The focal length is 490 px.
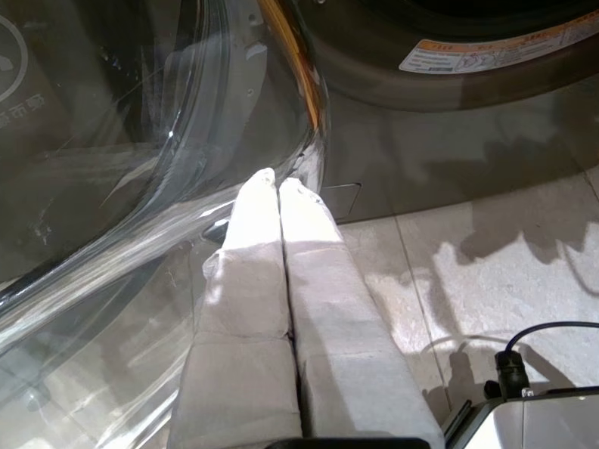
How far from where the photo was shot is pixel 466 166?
721mm

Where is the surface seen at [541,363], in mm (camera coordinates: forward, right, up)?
(766, 353, -205)

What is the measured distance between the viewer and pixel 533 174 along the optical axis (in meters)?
0.83

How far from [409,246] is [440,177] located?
149 millimetres

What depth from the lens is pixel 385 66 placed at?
0.50m

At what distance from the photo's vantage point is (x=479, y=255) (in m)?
0.84

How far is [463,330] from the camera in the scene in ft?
2.59

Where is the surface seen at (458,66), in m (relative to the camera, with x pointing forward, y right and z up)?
(0.530, 0.162, 0.165)

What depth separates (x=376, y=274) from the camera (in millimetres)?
810

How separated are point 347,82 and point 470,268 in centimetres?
46.6

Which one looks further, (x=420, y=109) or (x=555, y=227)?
(x=555, y=227)

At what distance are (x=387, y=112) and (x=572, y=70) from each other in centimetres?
21.9

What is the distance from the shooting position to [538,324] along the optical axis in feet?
2.63

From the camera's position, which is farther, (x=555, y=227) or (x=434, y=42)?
(x=555, y=227)

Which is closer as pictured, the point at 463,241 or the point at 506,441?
the point at 506,441

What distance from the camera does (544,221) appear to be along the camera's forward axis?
87.1cm

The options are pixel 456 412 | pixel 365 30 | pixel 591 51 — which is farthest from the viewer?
pixel 456 412

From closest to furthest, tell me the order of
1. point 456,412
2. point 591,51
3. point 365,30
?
point 365,30, point 591,51, point 456,412

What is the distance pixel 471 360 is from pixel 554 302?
0.17 metres

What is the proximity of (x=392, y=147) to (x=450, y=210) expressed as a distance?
29.8 centimetres

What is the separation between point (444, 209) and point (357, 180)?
0.830 feet

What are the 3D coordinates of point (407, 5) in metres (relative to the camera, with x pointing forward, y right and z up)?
(0.440, 0.092, 0.192)

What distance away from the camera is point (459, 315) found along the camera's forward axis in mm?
797
